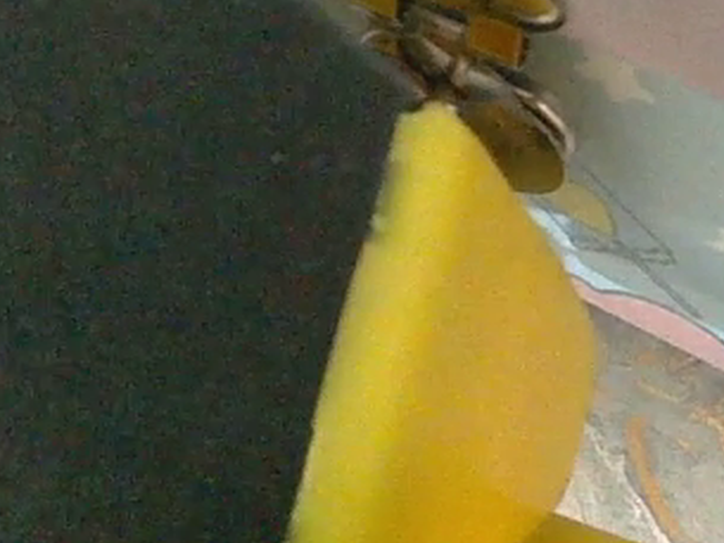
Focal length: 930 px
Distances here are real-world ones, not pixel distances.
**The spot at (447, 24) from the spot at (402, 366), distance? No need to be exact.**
about 3 cm

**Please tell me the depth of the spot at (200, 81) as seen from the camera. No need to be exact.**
about 5 cm

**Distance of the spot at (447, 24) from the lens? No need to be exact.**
about 7 cm

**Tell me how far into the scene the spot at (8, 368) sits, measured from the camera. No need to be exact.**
about 4 cm

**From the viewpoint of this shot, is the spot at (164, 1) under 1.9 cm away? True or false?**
false

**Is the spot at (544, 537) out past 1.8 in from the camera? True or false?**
true

